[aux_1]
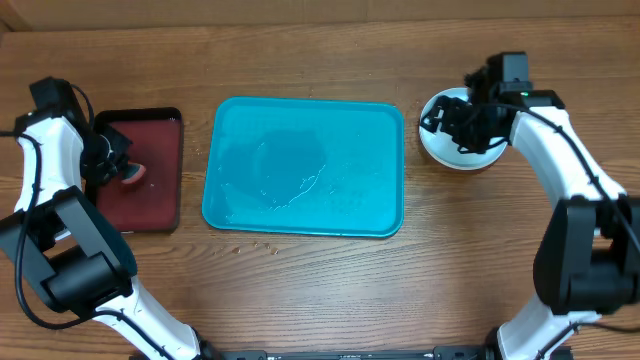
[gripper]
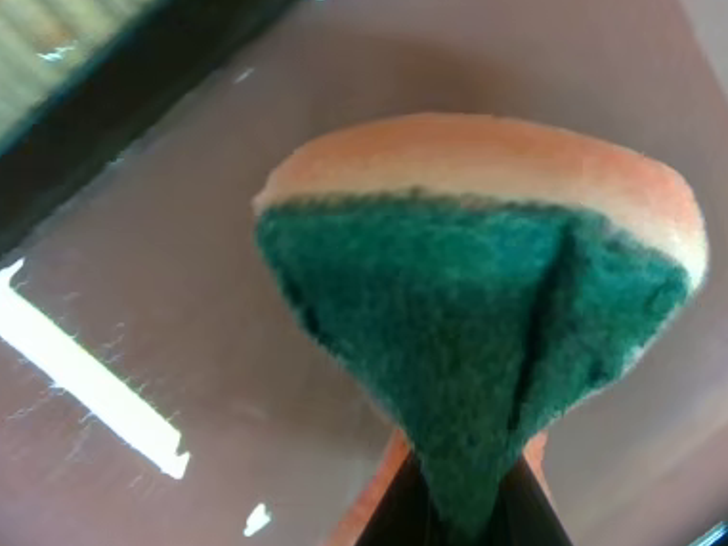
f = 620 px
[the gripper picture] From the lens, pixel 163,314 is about 143 mm away.
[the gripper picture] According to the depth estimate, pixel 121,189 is 134 mm from the camera.
